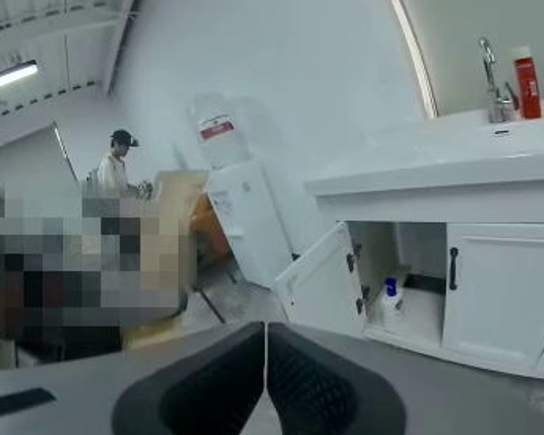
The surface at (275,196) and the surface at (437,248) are 0.994 m apart.
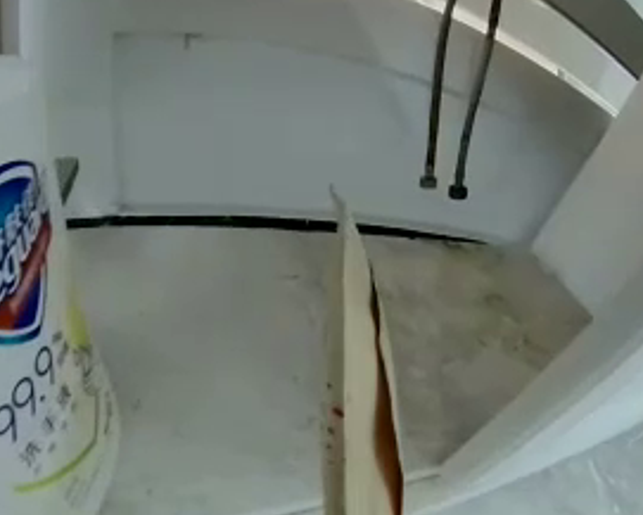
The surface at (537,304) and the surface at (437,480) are 0.237 m apart.
